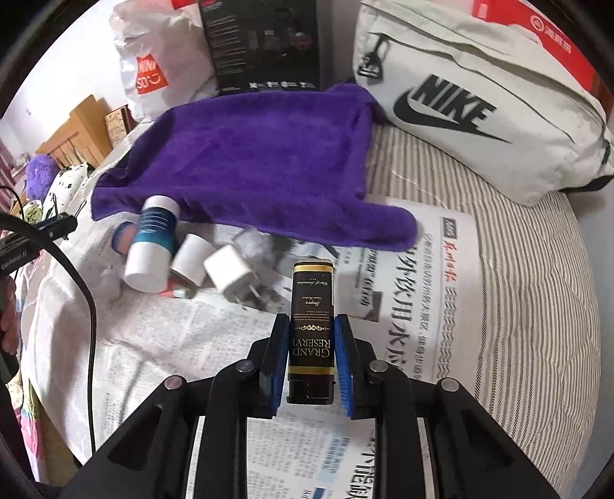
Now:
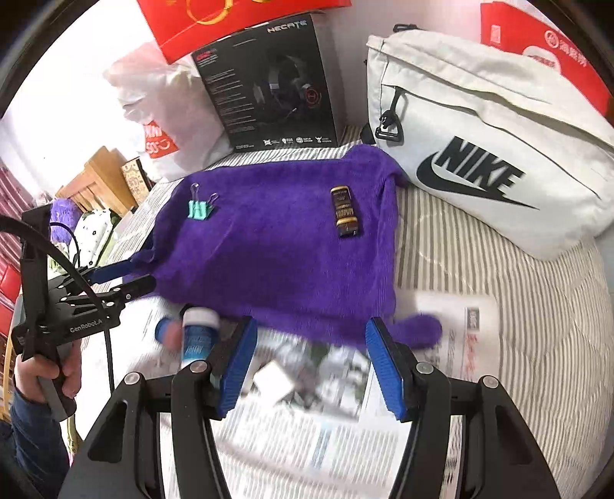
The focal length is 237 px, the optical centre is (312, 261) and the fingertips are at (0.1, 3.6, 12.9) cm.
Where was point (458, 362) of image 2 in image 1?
[436, 266]
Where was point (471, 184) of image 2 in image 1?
[445, 117]
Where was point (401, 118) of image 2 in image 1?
[382, 59]
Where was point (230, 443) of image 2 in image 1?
[171, 352]
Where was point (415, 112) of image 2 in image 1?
[396, 55]
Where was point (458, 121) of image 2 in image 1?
[435, 63]
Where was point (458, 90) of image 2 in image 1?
[438, 42]
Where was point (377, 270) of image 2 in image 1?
[348, 175]
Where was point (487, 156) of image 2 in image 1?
[461, 92]
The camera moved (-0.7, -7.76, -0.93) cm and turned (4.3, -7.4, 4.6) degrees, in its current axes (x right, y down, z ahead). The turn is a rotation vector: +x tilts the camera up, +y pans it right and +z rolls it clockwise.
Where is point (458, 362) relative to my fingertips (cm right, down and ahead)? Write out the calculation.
In image 1: (436, 266)
Lens distortion: too large to triangulate
Estimated depth: about 15.9 cm
Right of the camera: about 12.4 cm
Down from the camera: about 8.6 cm
From the fingertips = (right, down, depth) - fingertips = (12.4, 8.6, 15.9) - (0.1, 3.6, 12.9) = (12.3, 5.0, 3.0) cm
Between the fingers? no
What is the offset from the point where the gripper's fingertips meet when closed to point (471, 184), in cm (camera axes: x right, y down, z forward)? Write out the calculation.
In image 1: (445, 117)
Lens distortion: too large to triangulate
Estimated depth: about 19.7 cm
Right of the camera: about 16.7 cm
Down from the camera: about -8.0 cm
From the fingertips = (right, down, depth) - fingertips = (16.7, -8.0, 19.7) - (0.1, 3.6, 12.9) = (16.6, -11.6, 6.8) cm
Between the fingers? no
